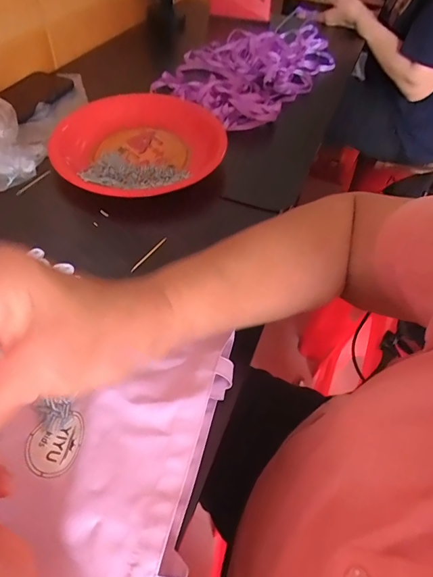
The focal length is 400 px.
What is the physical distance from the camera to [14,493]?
10.79 inches

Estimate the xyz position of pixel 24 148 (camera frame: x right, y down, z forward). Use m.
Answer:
(-0.248, -0.181, 0.513)

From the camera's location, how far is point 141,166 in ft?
1.708

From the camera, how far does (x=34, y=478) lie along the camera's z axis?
280mm

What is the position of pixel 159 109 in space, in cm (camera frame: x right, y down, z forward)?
(-8.2, -25.7, 57.1)

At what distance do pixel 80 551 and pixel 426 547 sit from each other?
7.67 inches

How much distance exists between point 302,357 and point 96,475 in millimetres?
967

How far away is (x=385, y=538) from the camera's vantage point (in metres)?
0.207

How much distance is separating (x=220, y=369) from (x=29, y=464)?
0.505ft

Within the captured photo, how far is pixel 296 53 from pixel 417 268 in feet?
2.041

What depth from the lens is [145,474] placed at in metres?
0.268

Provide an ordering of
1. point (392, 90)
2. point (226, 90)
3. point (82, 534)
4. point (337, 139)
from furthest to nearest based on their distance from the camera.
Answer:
point (337, 139) > point (392, 90) > point (226, 90) > point (82, 534)

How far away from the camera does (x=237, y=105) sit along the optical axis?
602 millimetres

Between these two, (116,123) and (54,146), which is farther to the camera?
(116,123)

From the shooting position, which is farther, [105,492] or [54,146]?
[54,146]

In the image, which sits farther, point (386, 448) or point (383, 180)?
point (383, 180)

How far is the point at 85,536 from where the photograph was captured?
246 millimetres

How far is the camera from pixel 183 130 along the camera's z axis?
1.852 ft

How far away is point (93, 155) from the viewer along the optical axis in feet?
1.758

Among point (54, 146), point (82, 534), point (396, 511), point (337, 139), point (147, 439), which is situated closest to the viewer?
point (396, 511)

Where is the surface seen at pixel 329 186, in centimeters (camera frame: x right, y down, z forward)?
(36.7, -32.9, 128.7)

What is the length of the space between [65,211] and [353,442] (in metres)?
0.393

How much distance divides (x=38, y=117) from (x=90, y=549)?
1.879ft
